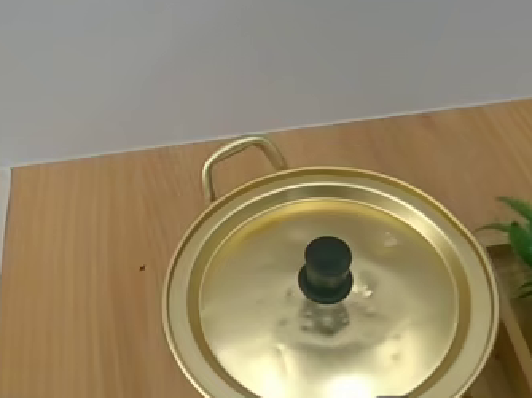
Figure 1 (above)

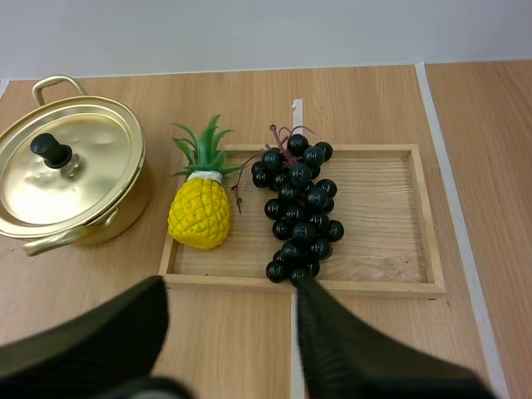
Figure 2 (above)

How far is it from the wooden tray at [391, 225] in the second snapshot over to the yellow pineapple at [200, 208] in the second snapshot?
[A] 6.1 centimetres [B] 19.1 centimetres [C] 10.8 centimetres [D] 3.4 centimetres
B
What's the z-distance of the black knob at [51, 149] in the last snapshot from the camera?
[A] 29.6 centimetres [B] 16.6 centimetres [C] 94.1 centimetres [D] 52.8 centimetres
A
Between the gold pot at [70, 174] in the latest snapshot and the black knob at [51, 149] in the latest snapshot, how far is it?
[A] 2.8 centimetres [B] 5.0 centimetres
A
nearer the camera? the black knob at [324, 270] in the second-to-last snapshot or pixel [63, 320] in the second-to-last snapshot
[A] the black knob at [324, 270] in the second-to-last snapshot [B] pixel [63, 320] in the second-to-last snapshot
A
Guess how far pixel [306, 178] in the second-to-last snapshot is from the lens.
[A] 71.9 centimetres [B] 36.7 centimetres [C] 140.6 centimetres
B
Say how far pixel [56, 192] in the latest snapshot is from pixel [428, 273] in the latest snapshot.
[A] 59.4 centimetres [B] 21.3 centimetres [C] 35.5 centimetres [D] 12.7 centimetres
C
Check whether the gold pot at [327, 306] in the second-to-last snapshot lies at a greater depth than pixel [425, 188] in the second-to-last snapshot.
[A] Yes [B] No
B
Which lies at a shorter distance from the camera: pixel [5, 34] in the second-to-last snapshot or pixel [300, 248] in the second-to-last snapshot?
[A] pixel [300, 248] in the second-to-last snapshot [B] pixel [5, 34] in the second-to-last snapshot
A
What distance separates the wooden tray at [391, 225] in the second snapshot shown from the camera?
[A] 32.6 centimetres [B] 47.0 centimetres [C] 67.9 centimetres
A
